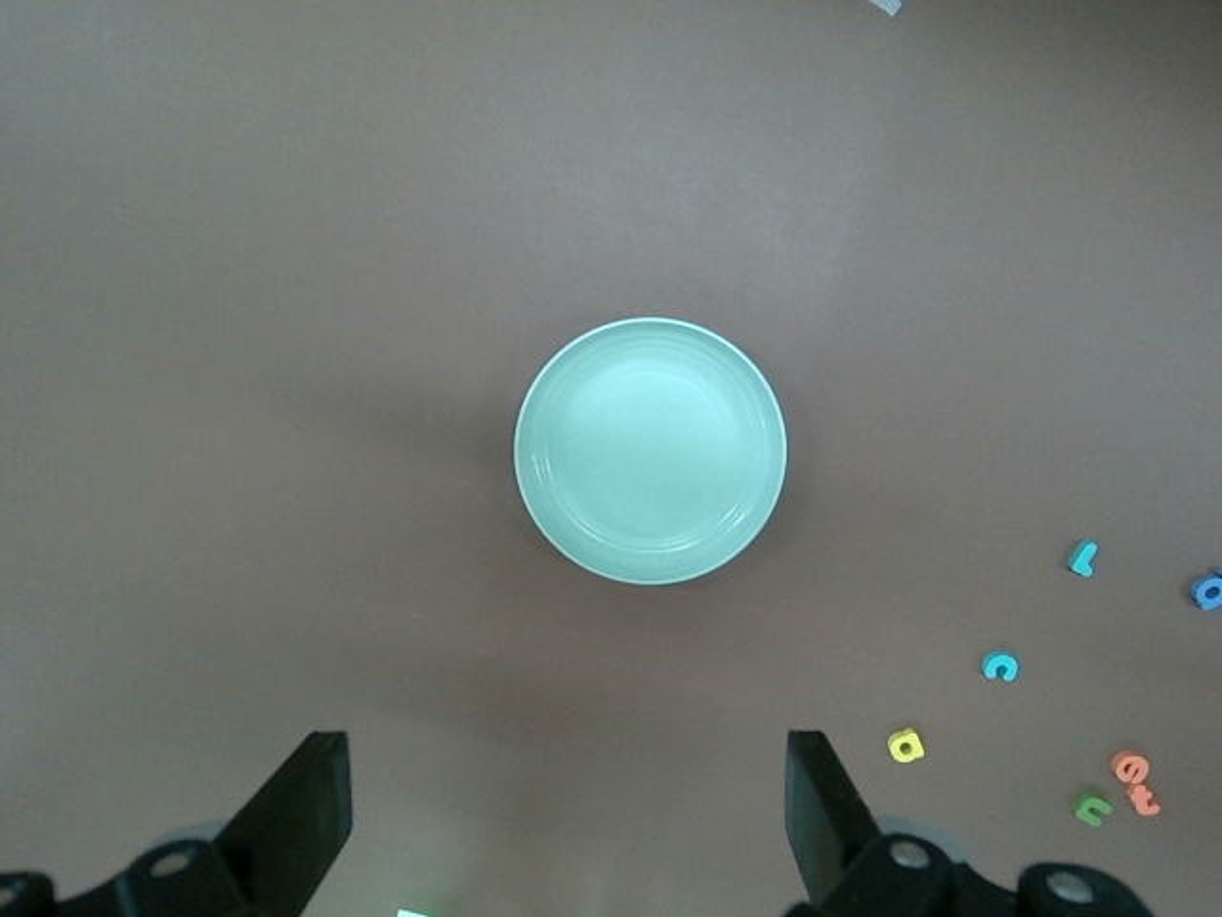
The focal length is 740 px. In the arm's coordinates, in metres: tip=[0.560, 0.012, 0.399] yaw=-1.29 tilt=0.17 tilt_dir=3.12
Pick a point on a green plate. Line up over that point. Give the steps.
Green plate: pixel (650, 451)
Spot straight below the gripper: (629, 418)
Gap right in the image: about 0.014 m
Gap up in the image: about -0.026 m
Image right, in the arm's axes = (cos(yaw), sin(yaw)) = (cos(-1.29), sin(-1.29)) = (0.277, -0.961)
Image up, in the arm's axes = (-sin(yaw), cos(yaw)) = (0.961, 0.277)
Move = gap right * image right + gap up * image up = 0.014 * (0.277, -0.961) + (-0.026) * (0.961, 0.277) = (-0.021, -0.021) m
Goal = tip + move = (0.560, 0.012) + (-0.021, -0.021) = (0.539, -0.009) m
Length of the move = sqrt((-0.021)^2 + (-0.021)^2) = 0.030 m
Lined up before moving (within 0.02 m)? 0.030 >= 0.02, so no
